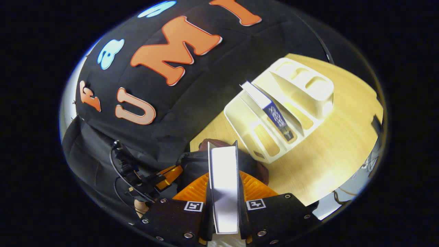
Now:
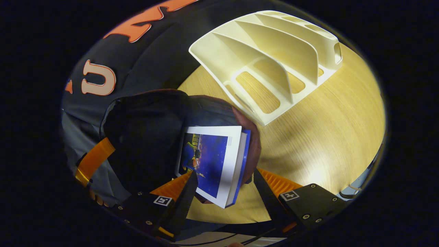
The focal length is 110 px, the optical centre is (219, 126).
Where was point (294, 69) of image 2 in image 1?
[292, 123]
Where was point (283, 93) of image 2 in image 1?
[282, 142]
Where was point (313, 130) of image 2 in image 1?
[297, 165]
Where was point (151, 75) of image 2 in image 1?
[187, 117]
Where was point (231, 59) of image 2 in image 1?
[251, 118]
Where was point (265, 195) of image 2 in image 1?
on the gripper
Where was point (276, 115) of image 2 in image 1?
[277, 158]
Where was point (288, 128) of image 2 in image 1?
[283, 164]
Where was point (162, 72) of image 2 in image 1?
[195, 115]
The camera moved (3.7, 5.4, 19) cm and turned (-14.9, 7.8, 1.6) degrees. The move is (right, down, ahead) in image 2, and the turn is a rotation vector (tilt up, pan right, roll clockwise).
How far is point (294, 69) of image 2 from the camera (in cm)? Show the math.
In image 1: (292, 123)
Lens distortion: too large to triangulate
Depth by eye ≈ 20.4 cm
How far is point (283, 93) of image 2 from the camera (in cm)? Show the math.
In image 1: (282, 142)
Lens distortion: too large to triangulate
Depth by eye ≈ 21.1 cm
